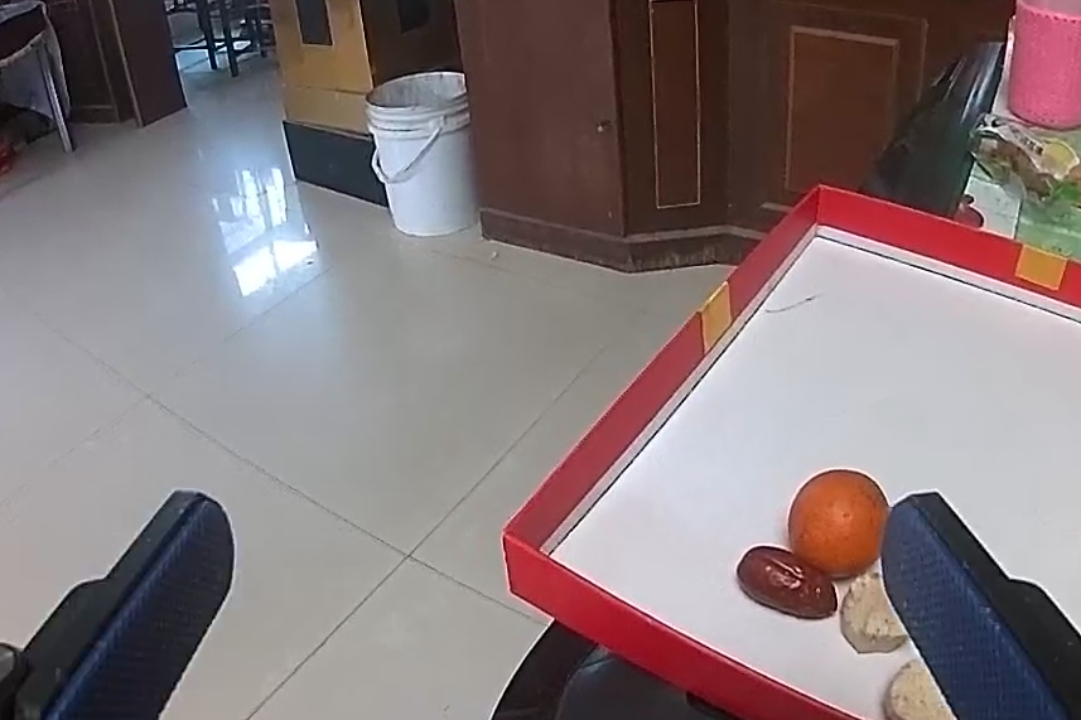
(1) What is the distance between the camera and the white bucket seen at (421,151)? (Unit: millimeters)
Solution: approximately 1928 millimeters
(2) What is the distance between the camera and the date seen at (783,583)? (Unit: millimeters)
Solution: approximately 206 millimeters
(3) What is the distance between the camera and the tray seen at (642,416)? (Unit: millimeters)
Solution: approximately 267 millimeters
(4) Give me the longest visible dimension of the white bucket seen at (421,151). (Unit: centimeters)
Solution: approximately 44.2 centimeters
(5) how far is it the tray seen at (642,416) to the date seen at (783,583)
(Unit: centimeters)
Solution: approximately 8.1 centimeters
